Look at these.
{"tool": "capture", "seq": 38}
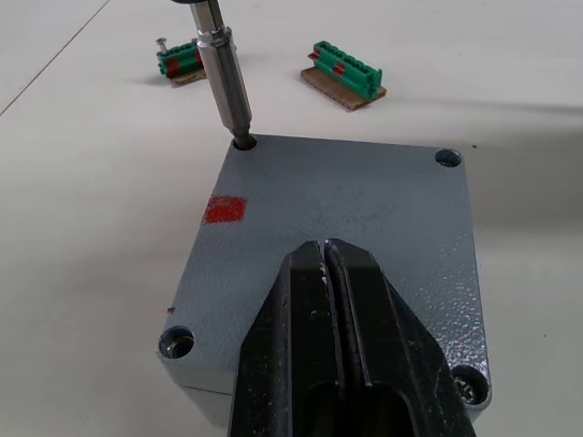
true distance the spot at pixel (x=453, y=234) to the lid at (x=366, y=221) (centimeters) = 2.2
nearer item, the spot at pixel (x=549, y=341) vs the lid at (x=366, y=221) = lid at (x=366, y=221)
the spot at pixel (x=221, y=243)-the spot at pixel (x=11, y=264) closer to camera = spot at pixel (x=221, y=243)
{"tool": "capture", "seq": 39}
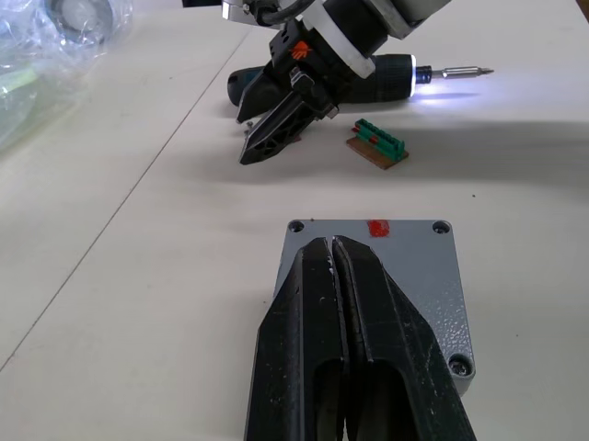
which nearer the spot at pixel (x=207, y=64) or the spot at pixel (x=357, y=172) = spot at pixel (x=357, y=172)
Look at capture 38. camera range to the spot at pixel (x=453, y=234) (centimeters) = 10.8
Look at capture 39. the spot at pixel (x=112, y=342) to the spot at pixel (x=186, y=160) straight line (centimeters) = 16.0
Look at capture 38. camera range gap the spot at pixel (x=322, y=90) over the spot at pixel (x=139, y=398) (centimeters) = 10.9
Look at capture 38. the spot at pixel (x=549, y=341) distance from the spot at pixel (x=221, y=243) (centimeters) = 11.6
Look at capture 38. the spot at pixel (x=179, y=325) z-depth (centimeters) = 9.4
